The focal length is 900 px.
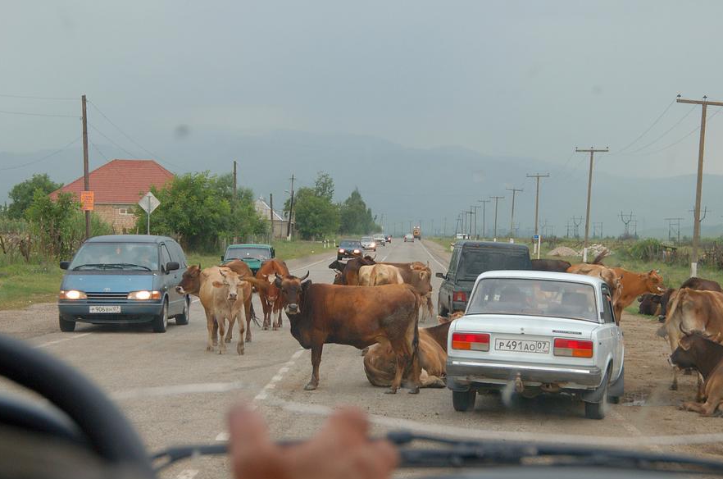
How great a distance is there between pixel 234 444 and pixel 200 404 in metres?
9.39

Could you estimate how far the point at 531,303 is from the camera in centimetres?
1084

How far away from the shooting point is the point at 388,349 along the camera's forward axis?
1244 centimetres

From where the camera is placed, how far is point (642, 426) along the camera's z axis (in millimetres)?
9713

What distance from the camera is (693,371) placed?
14.7 meters

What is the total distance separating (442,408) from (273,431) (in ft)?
8.99

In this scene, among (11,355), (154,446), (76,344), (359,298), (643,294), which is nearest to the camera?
(11,355)

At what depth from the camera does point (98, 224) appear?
147ft

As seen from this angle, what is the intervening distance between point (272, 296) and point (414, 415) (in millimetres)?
8566

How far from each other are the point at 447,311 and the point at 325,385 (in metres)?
8.67

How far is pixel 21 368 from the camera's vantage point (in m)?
1.83

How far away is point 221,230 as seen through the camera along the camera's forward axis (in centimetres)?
5608

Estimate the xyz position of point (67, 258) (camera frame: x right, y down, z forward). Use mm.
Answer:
(-12614, 830, 38962)

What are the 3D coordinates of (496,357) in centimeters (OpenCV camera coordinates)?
(148, 129, 989)

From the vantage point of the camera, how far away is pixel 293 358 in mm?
14978

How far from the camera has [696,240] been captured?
36.0m

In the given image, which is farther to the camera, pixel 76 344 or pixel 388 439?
pixel 76 344

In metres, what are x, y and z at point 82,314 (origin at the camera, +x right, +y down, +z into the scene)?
(-5.52, 1.48, 17.92)

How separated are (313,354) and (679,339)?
5.21 m

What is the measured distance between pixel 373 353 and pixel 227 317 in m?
4.51

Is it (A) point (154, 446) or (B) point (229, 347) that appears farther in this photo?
(B) point (229, 347)

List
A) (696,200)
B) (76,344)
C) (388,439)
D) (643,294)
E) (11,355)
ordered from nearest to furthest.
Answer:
(11,355), (388,439), (76,344), (643,294), (696,200)

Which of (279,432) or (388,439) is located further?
(279,432)
